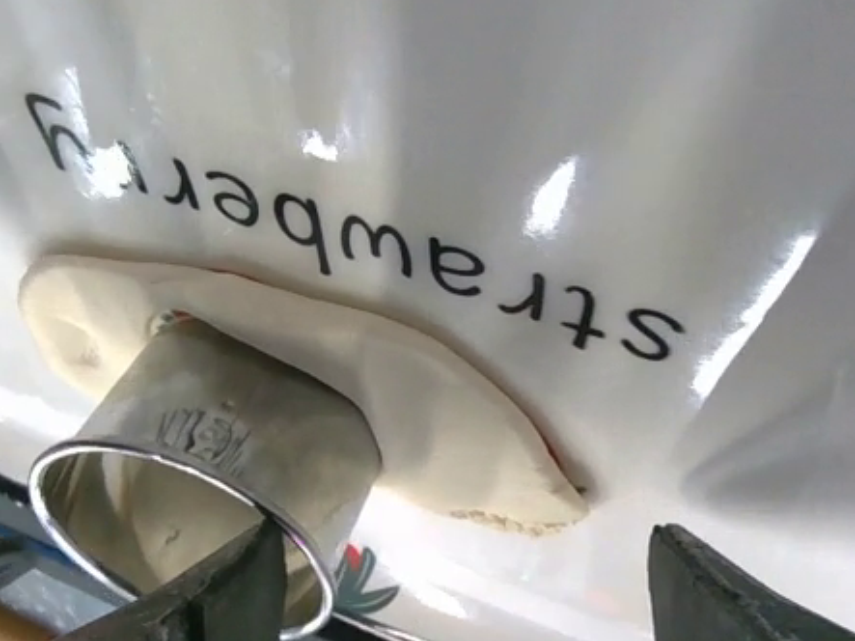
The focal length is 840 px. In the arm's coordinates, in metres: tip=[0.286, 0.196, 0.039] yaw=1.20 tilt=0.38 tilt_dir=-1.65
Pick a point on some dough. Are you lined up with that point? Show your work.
Dough: pixel (469, 466)
Going straight down, the gripper lands at: (502, 460)
Gap right in the image ≈ -0.007 m
Gap up in the image ≈ -0.008 m
Image right, in the arm's axes = (cos(yaw), sin(yaw)) = (cos(1.20), sin(1.20)) = (0.362, 0.932)
Image up, in the arm's axes = (-sin(yaw), cos(yaw)) = (-0.932, 0.362)
Move = gap right × image right + gap up × image up = -0.007 × (0.362, 0.932) + (-0.008) × (-0.932, 0.362) = (0.005, -0.009) m
Goal = tip + move = (0.286, 0.196) + (0.005, -0.009) = (0.291, 0.187) m
Length of the move = √(0.005² + (-0.009)²) = 0.010 m
Lined up (within 0.02 m)? 0.010 < 0.02, so yes
